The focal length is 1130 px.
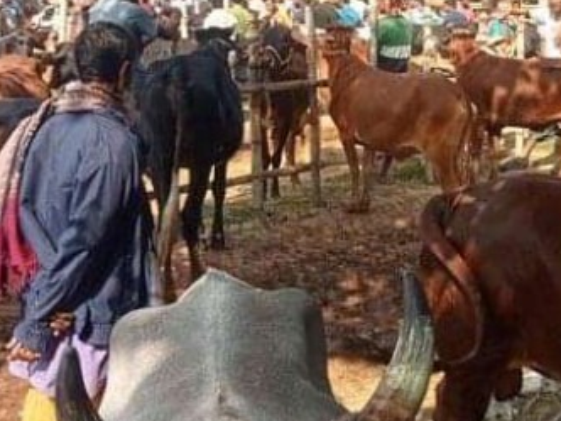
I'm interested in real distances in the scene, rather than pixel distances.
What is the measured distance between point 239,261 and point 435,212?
4585 millimetres

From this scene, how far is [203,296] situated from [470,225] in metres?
1.52

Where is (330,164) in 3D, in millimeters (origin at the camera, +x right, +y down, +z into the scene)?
(604, -553, 13743)

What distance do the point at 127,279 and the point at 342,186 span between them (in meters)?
8.87

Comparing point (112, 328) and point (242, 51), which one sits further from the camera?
point (242, 51)

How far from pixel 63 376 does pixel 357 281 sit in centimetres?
664

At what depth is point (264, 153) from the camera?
12.0m

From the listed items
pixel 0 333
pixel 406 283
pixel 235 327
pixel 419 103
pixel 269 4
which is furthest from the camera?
pixel 269 4

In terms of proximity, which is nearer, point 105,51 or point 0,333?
point 105,51

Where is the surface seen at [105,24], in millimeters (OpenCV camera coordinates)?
(-640, -685, 4261)

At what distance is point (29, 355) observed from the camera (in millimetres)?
3784

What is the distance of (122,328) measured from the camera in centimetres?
377

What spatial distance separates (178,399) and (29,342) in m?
0.77

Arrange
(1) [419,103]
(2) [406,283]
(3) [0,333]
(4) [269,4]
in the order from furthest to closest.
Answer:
(4) [269,4] > (1) [419,103] > (3) [0,333] > (2) [406,283]

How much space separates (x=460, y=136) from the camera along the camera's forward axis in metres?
10.9

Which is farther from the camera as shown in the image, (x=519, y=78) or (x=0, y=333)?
(x=519, y=78)

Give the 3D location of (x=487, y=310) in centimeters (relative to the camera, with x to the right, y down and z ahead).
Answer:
(87, 42, 471)

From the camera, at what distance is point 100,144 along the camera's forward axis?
379 centimetres

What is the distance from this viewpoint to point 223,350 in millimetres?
3407

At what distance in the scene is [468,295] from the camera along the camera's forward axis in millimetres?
4667

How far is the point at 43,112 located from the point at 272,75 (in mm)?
8392

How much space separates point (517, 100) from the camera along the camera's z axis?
12453 mm

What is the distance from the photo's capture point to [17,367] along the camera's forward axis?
3874mm
